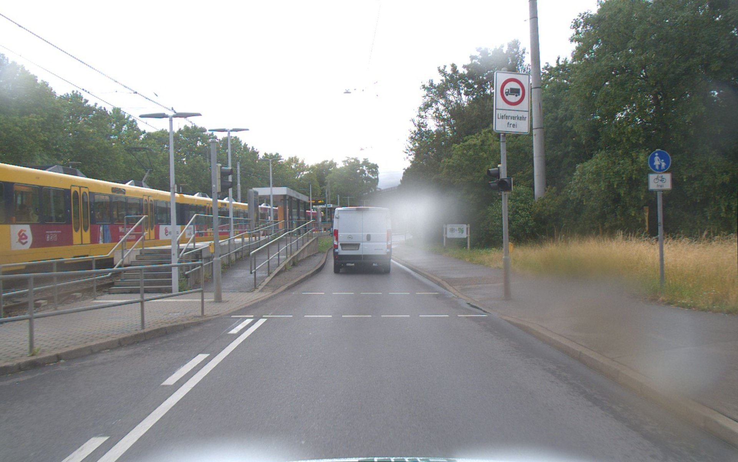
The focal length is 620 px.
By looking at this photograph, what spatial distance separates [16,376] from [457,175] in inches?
1127

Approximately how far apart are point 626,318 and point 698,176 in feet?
54.0

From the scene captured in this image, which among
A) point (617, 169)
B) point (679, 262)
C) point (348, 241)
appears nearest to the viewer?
point (679, 262)

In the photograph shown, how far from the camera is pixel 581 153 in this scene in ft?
95.1

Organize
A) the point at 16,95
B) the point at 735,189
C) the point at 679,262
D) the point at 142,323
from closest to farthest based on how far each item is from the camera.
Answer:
the point at 142,323 < the point at 679,262 < the point at 735,189 < the point at 16,95

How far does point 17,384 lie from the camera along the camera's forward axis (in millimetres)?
5968

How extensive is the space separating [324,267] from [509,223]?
35.3ft

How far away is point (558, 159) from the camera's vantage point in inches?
1220

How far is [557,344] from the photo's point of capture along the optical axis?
26.1 ft

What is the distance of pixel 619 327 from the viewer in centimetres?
849

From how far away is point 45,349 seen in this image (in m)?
7.30

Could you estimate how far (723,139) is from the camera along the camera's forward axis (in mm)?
23349

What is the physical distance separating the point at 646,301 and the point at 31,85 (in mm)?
59717

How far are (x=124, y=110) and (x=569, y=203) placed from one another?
2668 inches

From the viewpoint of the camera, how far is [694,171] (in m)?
23.1

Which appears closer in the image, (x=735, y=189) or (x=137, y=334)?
(x=137, y=334)

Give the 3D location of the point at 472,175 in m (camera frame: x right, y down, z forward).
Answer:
(5.12, -2.59, 32.64)

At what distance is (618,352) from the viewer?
22.6 ft

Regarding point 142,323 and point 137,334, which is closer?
point 137,334

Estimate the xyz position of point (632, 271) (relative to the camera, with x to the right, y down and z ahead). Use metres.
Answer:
(5.58, 0.91, 13.43)

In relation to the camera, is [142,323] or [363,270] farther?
[363,270]

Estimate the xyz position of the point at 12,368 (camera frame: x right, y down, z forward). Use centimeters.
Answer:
(-378, 140, 647)

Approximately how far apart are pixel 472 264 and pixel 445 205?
1314 centimetres
